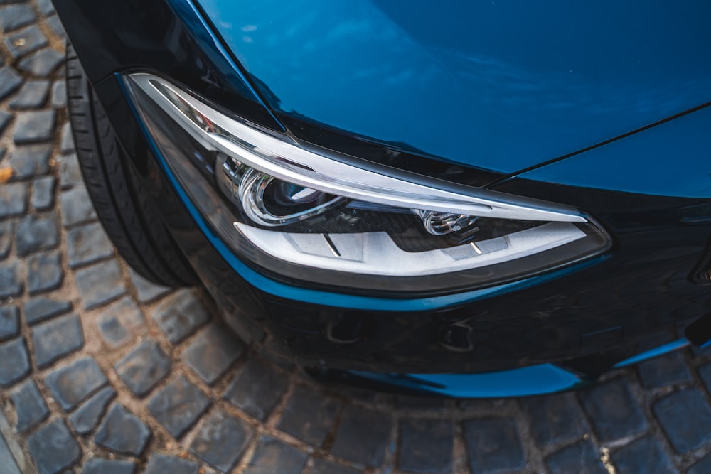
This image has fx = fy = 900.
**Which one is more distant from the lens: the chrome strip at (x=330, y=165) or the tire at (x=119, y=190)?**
The tire.

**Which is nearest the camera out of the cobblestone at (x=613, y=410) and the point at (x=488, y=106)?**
The point at (x=488, y=106).

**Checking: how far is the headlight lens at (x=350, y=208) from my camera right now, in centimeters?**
Roughly 106.8 centimeters.

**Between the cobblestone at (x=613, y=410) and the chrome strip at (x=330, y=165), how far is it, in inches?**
Roughly 26.6 inches.

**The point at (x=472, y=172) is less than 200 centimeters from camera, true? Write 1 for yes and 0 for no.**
1

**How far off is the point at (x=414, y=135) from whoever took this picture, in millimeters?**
Roughly 1038 millimeters.

